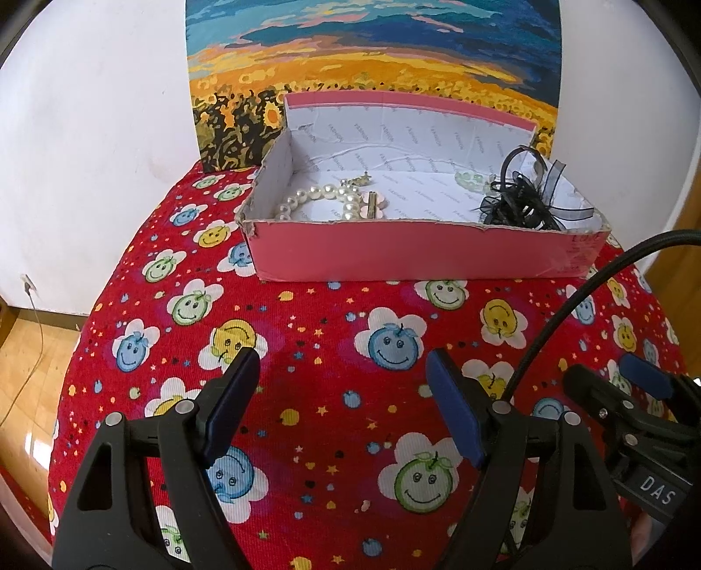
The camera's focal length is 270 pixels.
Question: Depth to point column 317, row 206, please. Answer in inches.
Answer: 8.9

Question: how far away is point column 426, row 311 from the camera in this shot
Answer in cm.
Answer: 15.3

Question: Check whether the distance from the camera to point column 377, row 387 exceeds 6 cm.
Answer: yes

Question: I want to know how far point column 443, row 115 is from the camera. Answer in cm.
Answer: 22.5

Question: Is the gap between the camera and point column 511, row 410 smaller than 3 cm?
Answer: no

